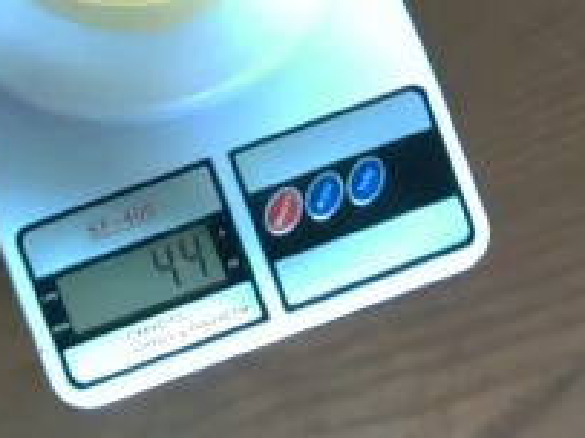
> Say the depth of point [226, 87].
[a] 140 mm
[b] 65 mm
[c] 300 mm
[c] 300 mm
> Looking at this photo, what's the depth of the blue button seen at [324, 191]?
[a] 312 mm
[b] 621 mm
[a] 312 mm
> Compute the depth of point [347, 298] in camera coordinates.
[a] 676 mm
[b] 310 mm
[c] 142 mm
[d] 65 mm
[b] 310 mm
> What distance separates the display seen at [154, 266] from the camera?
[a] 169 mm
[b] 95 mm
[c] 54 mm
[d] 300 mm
[d] 300 mm
